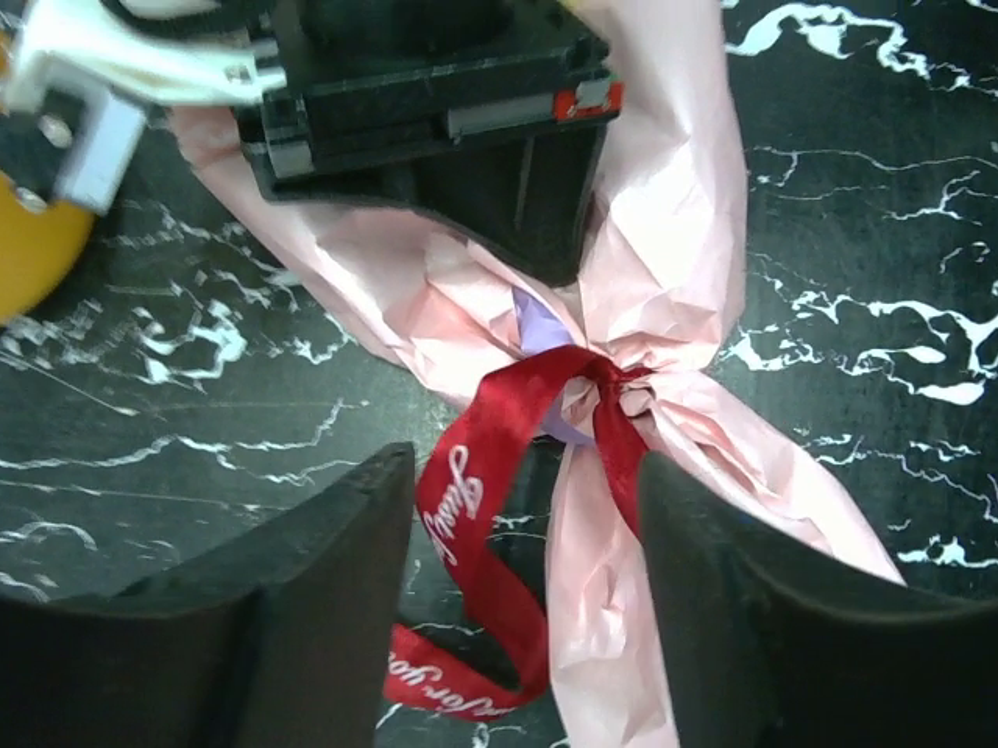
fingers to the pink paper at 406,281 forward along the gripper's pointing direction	95 millimeters
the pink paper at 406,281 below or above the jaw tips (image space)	above
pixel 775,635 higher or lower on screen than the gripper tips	lower
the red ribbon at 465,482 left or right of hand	left
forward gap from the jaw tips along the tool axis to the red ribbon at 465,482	20 millimeters
